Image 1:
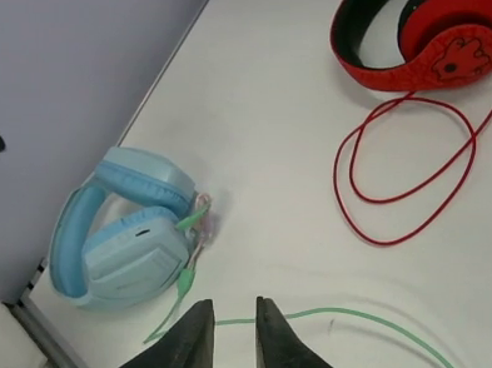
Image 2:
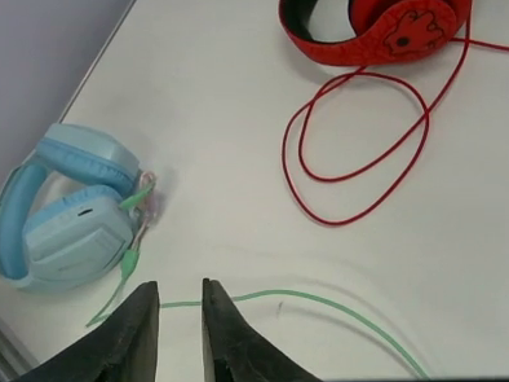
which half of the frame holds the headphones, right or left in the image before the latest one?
left
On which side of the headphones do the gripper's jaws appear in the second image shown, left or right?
right
